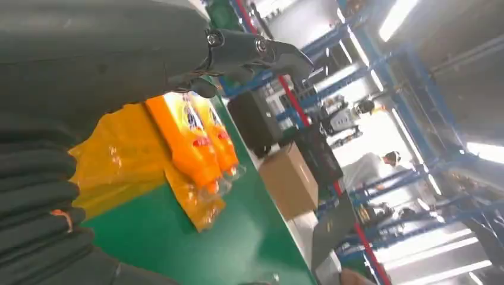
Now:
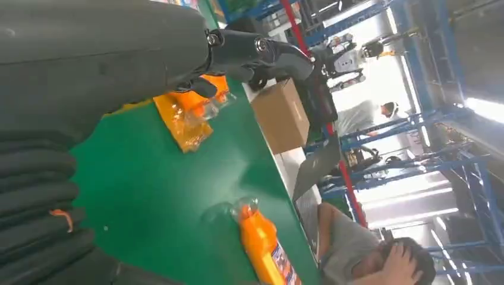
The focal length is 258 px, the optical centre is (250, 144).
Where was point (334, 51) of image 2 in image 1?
[329, 111]
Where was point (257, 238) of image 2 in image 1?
out of view
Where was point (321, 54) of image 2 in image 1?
[316, 116]
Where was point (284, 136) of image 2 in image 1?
[294, 200]
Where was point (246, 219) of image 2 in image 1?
out of view
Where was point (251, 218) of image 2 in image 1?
out of view
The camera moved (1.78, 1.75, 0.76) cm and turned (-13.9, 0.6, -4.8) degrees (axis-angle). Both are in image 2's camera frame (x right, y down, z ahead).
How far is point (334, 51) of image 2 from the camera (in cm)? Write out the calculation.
Same point in image 1: (329, 111)
Lens distortion: small
With the camera's turn undone = (329, 111) rotated by (13.9, -0.6, 4.8) degrees = (336, 52)
Shift in x = 336 - 334 = 2 px, too small to triangulate
Depth: about 365.2 cm
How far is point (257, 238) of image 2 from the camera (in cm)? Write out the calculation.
Same point in image 1: out of view, so can't triangulate
Depth: about 53.5 cm
